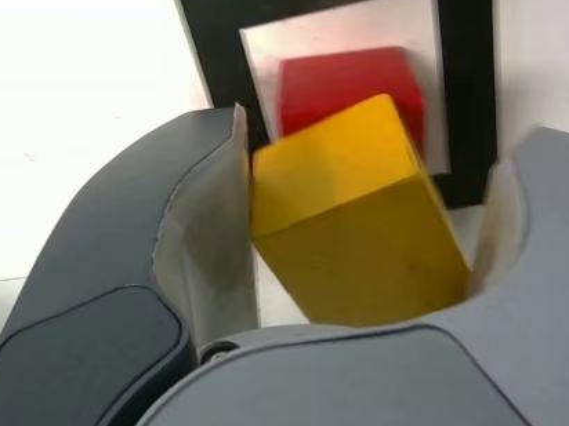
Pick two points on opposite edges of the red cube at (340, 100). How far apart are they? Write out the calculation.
Physical span ≈ 3.9 cm
Opposite edges: (279, 100), (423, 100)
Span in the image = 423 - 279 = 144 px
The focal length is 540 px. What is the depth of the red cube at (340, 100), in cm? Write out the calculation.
Distance from the camera = focal length * physical span / span in the image = 540 * 3.9 / 144 = 14.6 cm
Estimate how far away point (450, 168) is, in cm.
20.0
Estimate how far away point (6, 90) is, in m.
0.200
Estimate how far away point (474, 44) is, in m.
0.174
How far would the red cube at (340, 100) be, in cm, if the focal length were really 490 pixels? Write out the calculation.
Distance from the camera = focal length * physical span / span in the image = 490 * 3.9 / 144 = 13.3 cm
